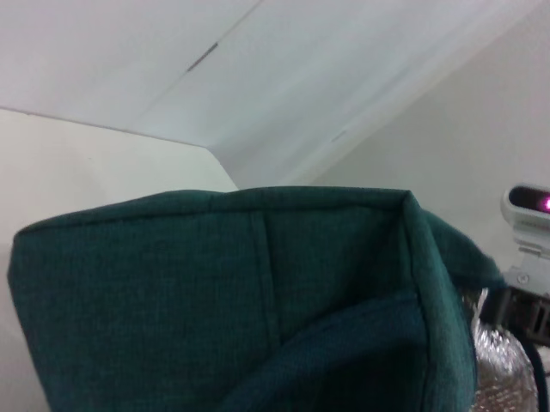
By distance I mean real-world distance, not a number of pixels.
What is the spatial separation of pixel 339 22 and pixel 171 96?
0.838 feet

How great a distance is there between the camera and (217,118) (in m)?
0.729

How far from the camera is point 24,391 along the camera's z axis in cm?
28.8

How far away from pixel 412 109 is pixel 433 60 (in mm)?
344

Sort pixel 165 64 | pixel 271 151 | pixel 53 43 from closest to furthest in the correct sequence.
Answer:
pixel 53 43, pixel 165 64, pixel 271 151

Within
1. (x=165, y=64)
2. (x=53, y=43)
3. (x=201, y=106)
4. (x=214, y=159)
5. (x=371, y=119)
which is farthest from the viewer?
(x=371, y=119)

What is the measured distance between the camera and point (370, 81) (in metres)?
1.034

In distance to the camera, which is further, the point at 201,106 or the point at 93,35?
the point at 201,106

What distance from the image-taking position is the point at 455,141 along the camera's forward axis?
1.529 m

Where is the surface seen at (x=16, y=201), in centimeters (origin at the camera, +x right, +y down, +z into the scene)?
(-18.4, -0.5, 38.5)

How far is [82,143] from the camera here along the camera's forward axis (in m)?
0.513

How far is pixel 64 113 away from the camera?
1.635 ft

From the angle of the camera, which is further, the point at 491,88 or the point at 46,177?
the point at 491,88

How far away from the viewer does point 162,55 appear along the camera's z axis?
509 millimetres

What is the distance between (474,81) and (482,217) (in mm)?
389

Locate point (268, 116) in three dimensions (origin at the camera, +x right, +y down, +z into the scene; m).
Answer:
(-0.002, -0.150, 0.848)

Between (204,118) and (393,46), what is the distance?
410 millimetres

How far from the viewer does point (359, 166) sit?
5.305 feet

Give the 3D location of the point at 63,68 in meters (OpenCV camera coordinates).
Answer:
(-0.171, -0.117, 0.439)

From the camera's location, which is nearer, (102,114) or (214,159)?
(102,114)

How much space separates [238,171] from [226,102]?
341 mm

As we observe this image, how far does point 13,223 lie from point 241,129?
1.632 feet

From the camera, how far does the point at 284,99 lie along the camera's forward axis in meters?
0.826
